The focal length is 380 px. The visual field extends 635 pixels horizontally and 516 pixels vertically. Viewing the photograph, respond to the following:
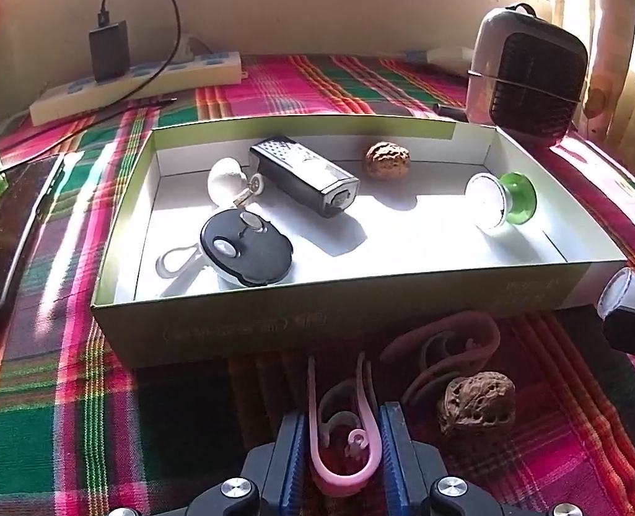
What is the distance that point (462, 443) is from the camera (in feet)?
0.345

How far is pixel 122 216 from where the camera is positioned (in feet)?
0.486

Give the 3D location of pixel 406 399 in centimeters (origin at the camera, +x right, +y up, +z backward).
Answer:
(3.0, -4.8, -12.1)

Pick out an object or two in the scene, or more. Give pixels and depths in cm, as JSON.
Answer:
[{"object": "open box", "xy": [342, 307], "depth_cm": 12.8}, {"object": "walnut", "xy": [477, 398], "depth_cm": 10.4}, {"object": "pink U-shaped clip", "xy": [338, 484], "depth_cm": 9.3}, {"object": "black key fob", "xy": [246, 255], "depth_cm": 15.3}, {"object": "green spool", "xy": [502, 200], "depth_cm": 19.2}, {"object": "charger", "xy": [137, 88], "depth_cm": 35.4}]

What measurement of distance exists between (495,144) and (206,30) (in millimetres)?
424

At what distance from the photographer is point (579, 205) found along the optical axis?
186 mm

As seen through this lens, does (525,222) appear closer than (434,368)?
No

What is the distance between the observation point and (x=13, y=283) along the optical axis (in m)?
0.155

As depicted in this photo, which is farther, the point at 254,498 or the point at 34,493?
the point at 34,493

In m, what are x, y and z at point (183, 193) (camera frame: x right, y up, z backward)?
(-0.080, 0.040, -0.218)

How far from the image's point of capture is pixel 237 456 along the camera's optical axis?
113mm

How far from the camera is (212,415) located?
0.123m

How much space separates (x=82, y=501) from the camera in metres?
0.093

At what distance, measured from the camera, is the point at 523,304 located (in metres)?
0.154

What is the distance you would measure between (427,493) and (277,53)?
0.578m

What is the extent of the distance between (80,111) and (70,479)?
0.398m

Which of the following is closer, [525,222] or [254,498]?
[254,498]

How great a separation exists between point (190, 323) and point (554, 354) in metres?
0.158
